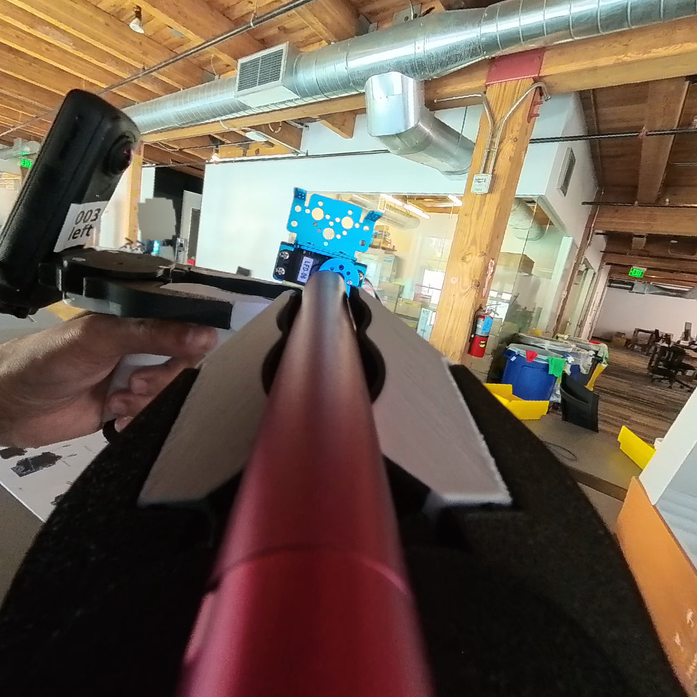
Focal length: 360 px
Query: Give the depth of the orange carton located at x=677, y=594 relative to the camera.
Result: ~35.7cm.
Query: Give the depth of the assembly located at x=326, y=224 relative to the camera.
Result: ~24.0cm.
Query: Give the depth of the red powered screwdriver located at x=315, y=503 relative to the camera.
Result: ~5.0cm.
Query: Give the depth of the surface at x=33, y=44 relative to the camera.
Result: ~366.4cm.
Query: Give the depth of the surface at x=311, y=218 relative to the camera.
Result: ~23.8cm.
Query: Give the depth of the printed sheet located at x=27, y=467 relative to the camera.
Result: ~39.8cm.
